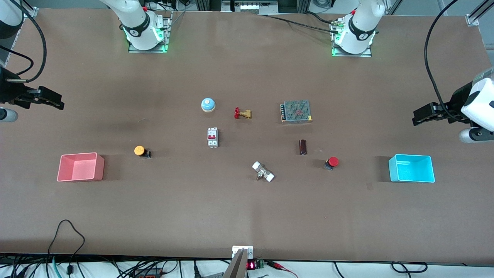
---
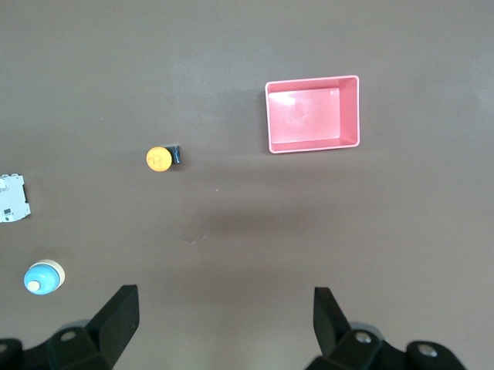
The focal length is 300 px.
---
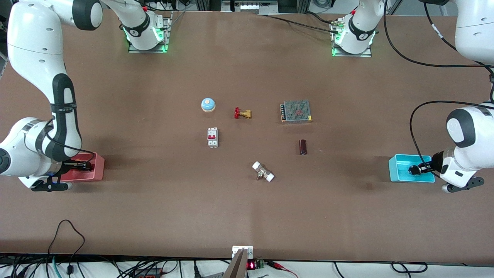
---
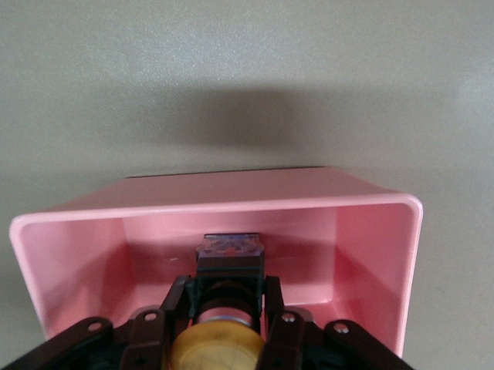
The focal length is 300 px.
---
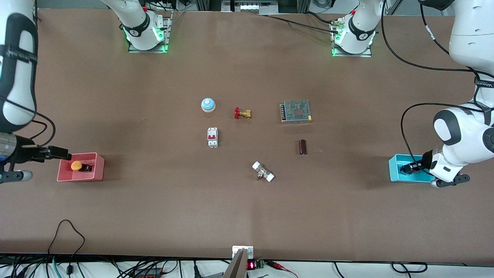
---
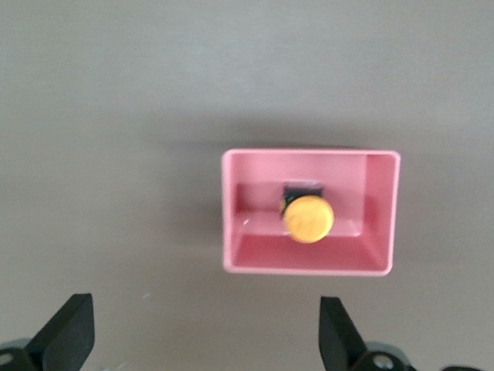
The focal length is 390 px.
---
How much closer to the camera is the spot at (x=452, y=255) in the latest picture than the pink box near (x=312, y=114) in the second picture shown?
12.3 cm
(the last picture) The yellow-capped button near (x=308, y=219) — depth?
31.8 cm
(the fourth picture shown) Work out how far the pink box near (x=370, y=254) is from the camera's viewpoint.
14.6 cm
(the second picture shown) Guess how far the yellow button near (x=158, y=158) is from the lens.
46.4 cm
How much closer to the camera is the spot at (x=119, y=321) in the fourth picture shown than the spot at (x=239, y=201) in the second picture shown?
39.6 cm
